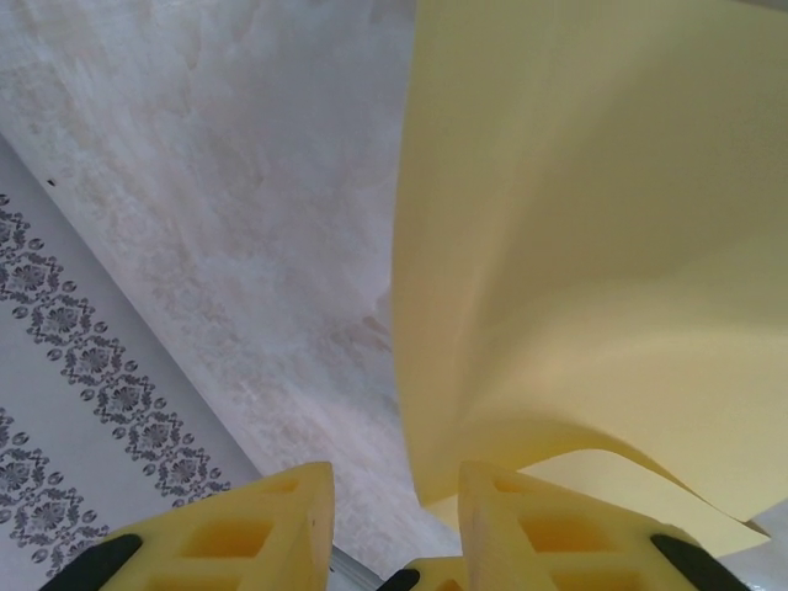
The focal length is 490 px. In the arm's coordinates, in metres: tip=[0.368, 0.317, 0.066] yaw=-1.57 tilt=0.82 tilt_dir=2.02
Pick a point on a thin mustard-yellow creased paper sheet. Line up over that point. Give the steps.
Thin mustard-yellow creased paper sheet: pixel (589, 298)
Going straight down, the gripper lands at: (545, 332)
Offset right in the image: about 0.007 m
Offset up in the image: about 0.017 m
Image right, in the arm's axes = (cos(yaw), sin(yaw)) = (cos(-1.57), sin(-1.57)) = (0.001, -1.000)
Image up, in the arm's axes = (-sin(yaw), cos(yaw)) = (1.000, 0.001)
Move = offset right * image right + offset up * image up = 0.007 * (0.001, -1.000) + 0.017 * (1.000, 0.001) = (0.017, -0.007) m
New position = tip + move = (0.368, 0.317) + (0.017, -0.007) = (0.385, 0.310) m
Distance to move = sqrt(0.017^2 + (-0.007)^2) = 0.018 m
Lined up already (within 0.02 m)? 0.018 < 0.02, so yes
